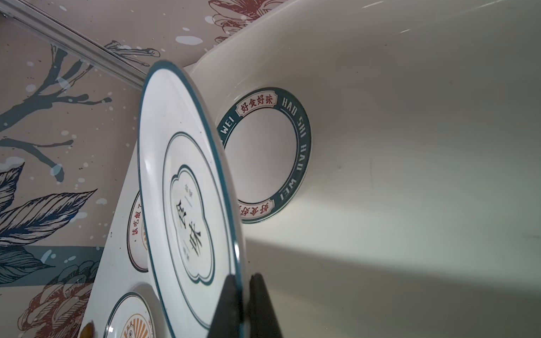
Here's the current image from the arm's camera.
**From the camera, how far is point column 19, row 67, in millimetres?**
454 millimetres.

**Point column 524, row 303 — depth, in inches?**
7.4 inches.

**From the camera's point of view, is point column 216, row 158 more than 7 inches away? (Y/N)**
N.

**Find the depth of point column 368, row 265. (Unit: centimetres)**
24.5 centimetres.

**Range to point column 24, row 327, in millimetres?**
508 millimetres.

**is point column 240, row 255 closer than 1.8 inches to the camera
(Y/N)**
N.

